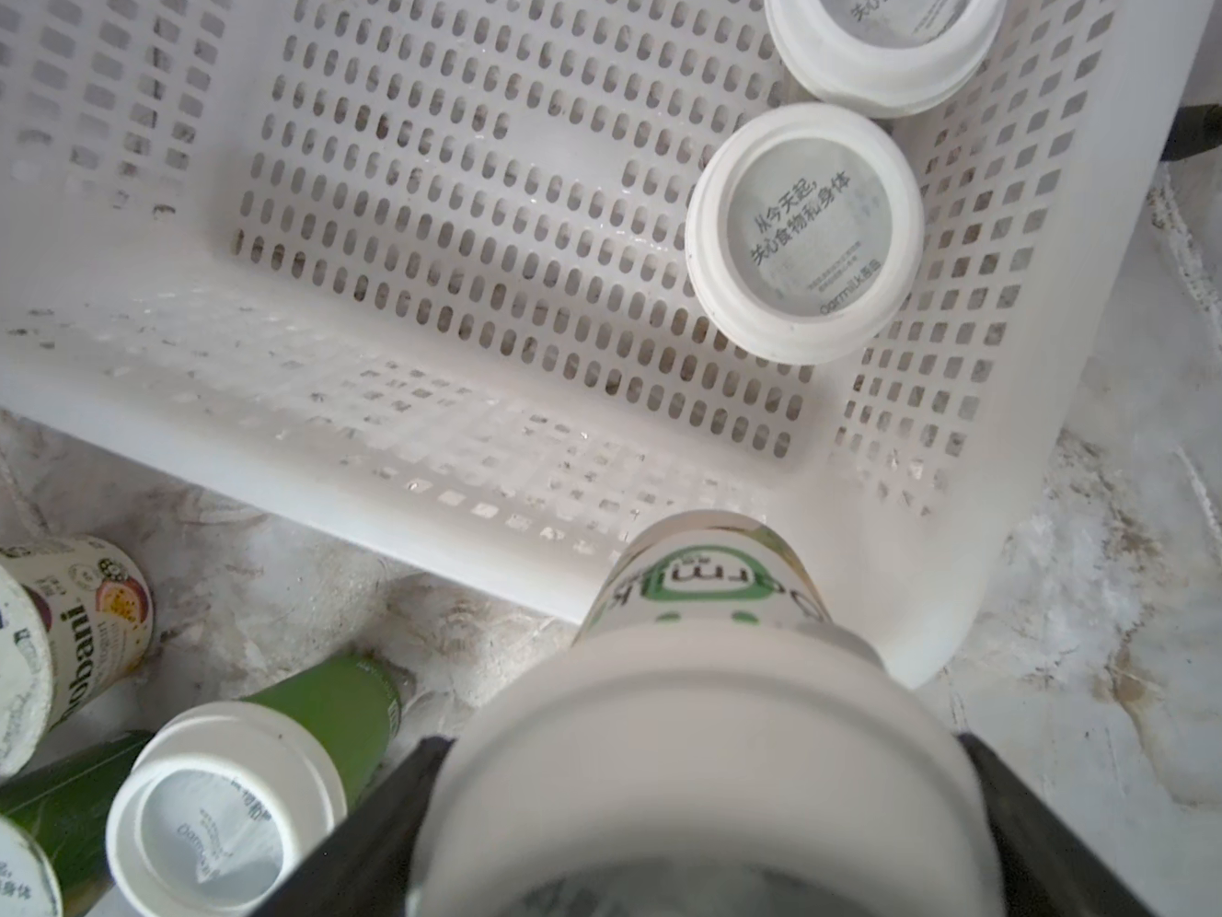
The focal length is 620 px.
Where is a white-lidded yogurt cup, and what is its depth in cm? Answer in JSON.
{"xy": [805, 219], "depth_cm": 18.1}
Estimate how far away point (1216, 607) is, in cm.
26.6
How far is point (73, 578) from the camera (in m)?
0.25
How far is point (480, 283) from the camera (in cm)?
26.7
